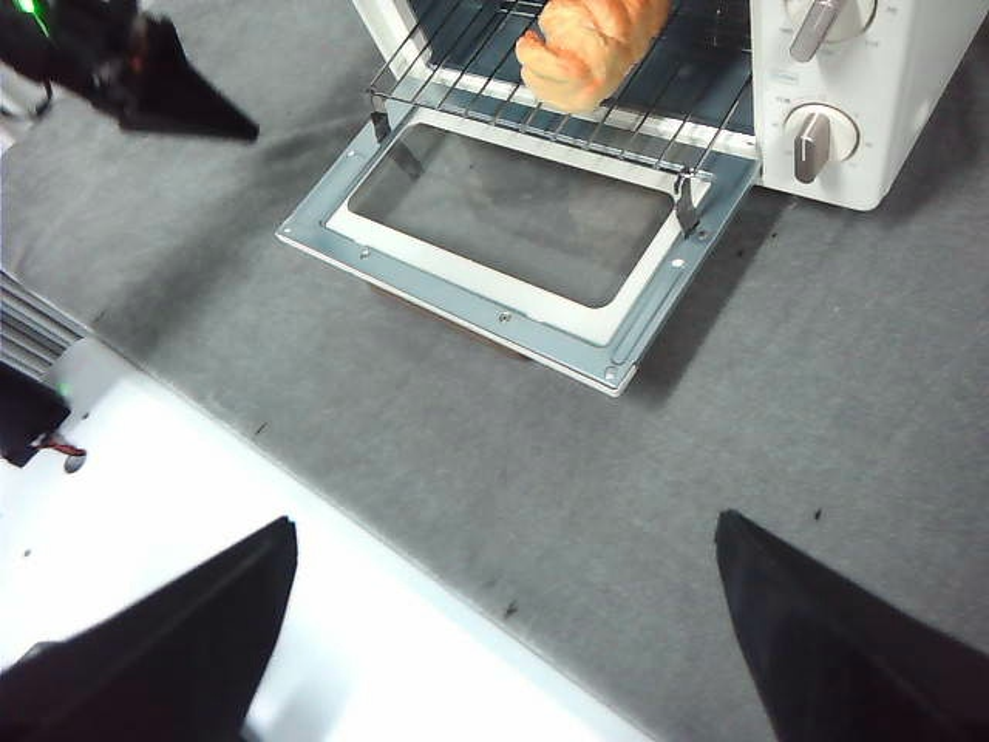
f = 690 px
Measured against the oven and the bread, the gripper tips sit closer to the bread.
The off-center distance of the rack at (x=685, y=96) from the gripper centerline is 4.5 inches right.
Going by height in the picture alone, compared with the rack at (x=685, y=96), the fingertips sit lower.
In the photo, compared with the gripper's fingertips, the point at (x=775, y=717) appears lower.
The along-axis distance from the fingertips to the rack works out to 14.8 inches.
